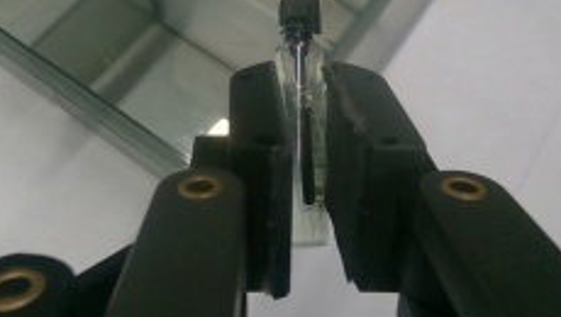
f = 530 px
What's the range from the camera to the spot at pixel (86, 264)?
15.6 cm
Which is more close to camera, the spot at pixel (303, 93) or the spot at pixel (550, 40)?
the spot at pixel (303, 93)
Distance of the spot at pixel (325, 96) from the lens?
10.7 cm
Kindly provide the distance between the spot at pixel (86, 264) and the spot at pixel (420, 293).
10.8 cm
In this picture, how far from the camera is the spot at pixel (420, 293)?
8.4 cm
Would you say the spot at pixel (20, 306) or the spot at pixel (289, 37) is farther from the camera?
the spot at pixel (289, 37)
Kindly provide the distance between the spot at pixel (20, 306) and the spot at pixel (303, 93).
6.6 cm
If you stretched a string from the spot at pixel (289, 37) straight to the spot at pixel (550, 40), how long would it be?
14.3 cm
